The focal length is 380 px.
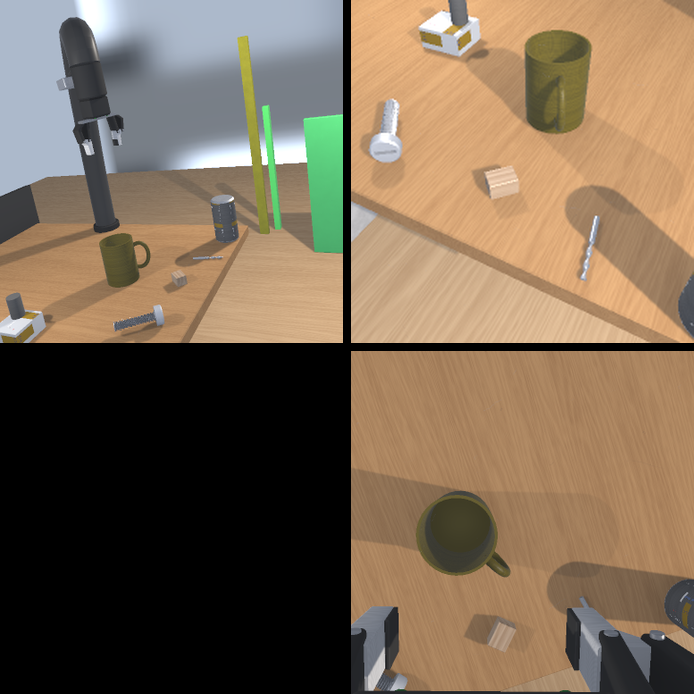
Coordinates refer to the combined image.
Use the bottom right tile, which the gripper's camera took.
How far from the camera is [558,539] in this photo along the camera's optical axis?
496 mm

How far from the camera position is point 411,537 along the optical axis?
1.545 ft

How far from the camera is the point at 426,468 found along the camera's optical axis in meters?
0.463

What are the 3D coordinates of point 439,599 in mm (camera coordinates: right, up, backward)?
(-109, -100, -485)

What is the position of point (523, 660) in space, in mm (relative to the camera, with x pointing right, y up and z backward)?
(0, -185, -510)

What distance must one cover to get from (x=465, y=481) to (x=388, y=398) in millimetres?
137

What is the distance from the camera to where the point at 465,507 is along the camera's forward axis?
0.471 meters

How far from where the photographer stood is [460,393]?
1.501ft

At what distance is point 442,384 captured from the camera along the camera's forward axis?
0.453 metres

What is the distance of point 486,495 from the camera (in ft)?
1.564

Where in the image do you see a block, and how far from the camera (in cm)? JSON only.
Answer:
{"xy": [500, 634], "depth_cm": 47.8}

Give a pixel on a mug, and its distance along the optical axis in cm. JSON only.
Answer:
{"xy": [460, 536], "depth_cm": 47.5}

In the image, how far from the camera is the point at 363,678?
113 millimetres
